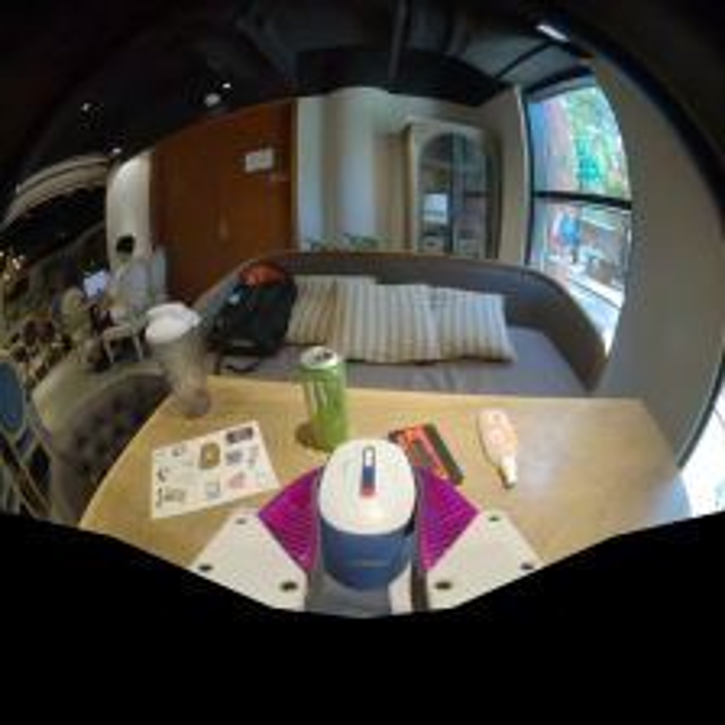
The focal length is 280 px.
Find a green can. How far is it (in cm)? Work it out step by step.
Pixel: (325, 396)
Endpoints: (309, 401), (344, 395)
Size in pixels = √((344 − 309)² + (401 − 395)²) = 36 px
Physical size ≈ 4.8 cm
Distance from the camera = focal length × physical size / size in pixels = 280 × 4.8 / 36 = 37.3 cm
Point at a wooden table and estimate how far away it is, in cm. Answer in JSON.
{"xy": [568, 487], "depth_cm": 31.9}
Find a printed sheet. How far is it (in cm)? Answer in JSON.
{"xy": [215, 467], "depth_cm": 38.1}
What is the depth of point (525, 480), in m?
0.348
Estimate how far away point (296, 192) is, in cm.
242.3
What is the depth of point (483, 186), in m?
2.075
